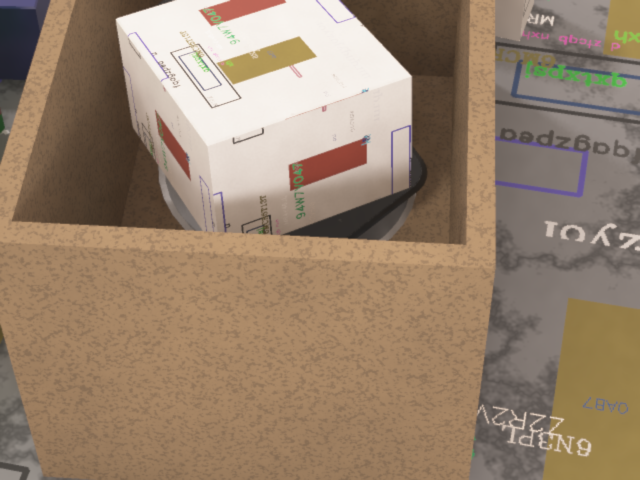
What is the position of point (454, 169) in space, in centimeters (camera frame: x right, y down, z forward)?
(6.9, -3.6, 75.7)

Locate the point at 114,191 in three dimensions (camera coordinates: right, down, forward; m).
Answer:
(-0.108, -0.026, 0.774)

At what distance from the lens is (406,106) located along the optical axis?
0.61m

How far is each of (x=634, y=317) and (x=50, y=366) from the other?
0.31 metres

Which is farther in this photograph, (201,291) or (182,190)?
(182,190)

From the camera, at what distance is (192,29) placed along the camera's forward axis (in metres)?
0.64

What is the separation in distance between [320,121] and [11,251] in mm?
134

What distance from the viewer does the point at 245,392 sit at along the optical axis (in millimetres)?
631

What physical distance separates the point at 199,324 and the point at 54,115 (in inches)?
4.59

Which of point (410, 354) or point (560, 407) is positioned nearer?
point (410, 354)

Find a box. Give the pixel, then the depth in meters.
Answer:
(267, 109), 0.591 meters

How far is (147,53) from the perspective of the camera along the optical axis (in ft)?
2.04

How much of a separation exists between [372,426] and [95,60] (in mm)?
225

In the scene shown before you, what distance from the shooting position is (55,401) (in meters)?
0.65

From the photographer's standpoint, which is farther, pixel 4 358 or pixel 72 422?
pixel 4 358

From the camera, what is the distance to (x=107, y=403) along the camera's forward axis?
646mm

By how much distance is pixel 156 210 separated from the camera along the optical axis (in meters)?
0.80

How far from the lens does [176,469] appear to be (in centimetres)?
68.2
